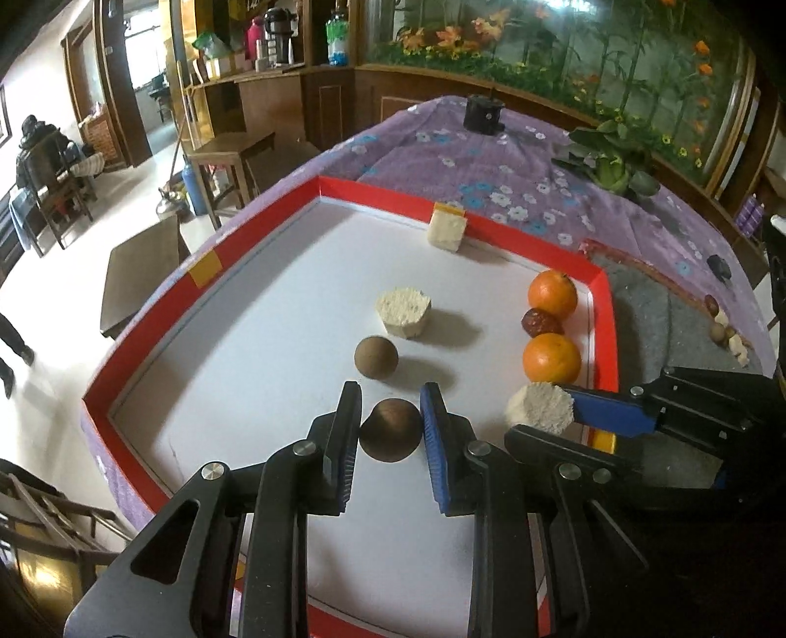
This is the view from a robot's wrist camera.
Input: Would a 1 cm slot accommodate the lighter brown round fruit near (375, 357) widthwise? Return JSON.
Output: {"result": false}
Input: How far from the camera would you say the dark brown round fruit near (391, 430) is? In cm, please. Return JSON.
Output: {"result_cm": 10.5}
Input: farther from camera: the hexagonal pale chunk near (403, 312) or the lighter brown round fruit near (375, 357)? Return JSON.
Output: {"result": "hexagonal pale chunk"}
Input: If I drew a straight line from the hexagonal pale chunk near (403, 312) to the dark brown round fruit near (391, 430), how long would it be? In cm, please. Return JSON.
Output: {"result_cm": 7.0}
